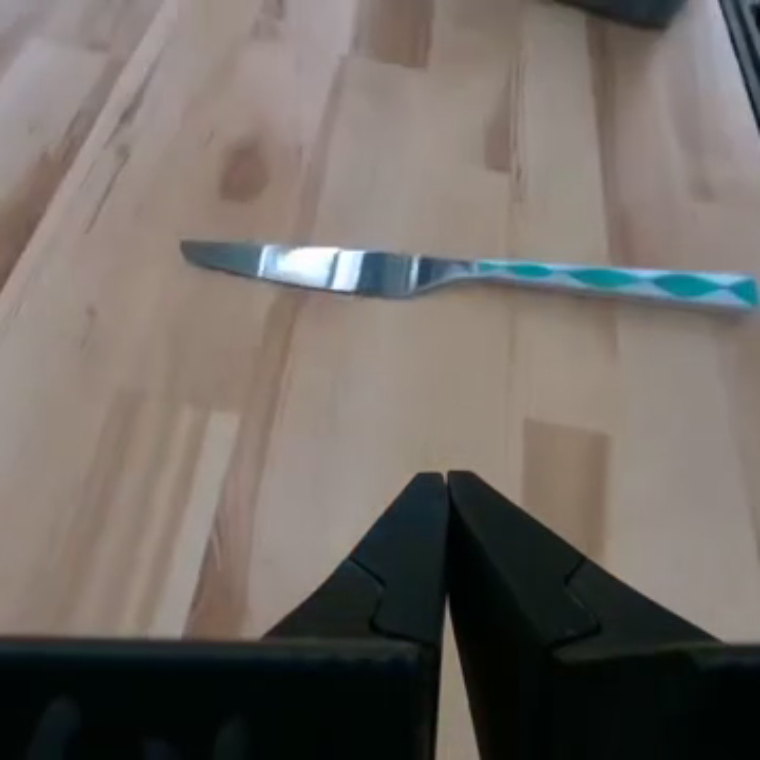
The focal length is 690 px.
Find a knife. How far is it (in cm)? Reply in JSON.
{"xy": [345, 271], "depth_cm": 25.9}
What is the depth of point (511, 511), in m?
0.088
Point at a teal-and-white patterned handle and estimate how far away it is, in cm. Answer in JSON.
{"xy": [691, 288], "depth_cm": 27.7}
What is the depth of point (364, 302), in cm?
25.4
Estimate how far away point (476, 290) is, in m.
0.267
